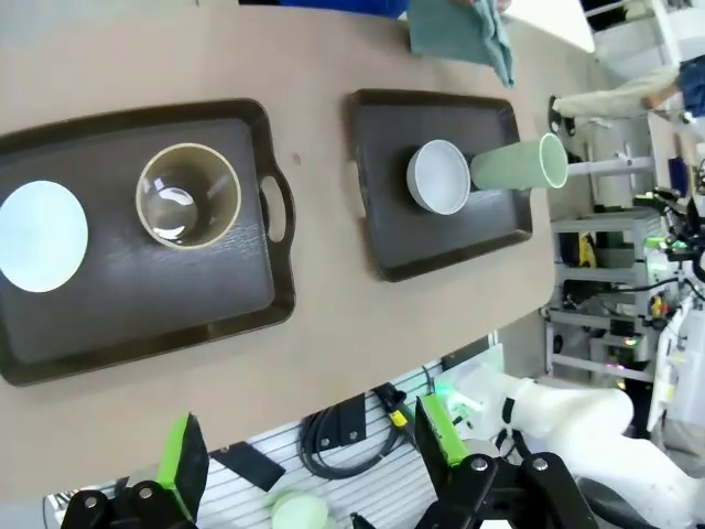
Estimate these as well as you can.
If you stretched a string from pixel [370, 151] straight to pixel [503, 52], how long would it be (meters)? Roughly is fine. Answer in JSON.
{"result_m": 0.26}
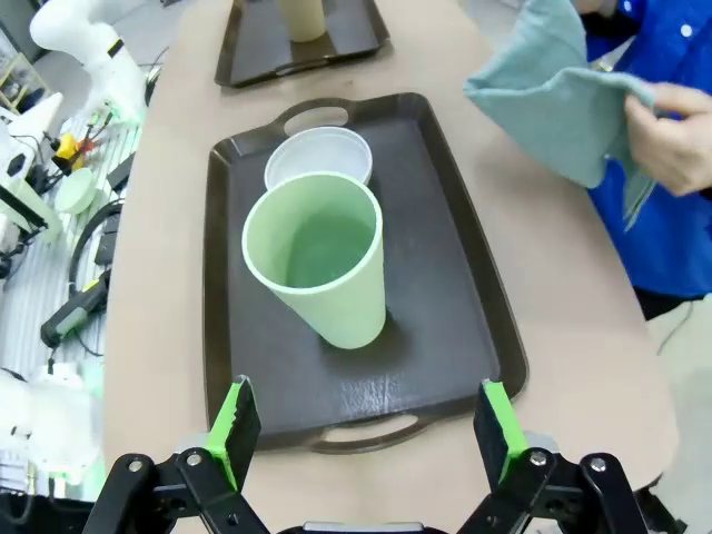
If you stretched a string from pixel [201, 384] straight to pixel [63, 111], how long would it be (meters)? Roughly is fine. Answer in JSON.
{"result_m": 3.27}
